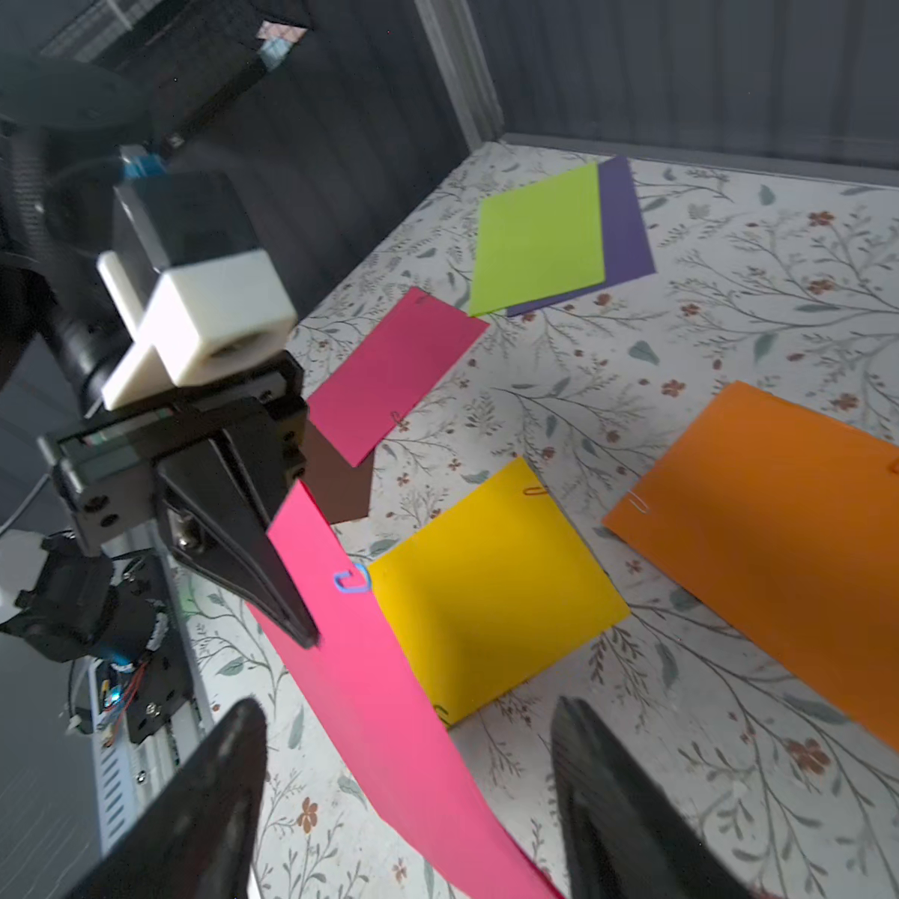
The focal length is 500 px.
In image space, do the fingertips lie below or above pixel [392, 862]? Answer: above
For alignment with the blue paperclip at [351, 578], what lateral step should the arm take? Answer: 2.0 cm to the left
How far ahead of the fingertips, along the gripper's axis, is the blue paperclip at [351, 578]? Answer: 5.8 cm
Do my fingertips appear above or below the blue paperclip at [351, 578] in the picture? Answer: below
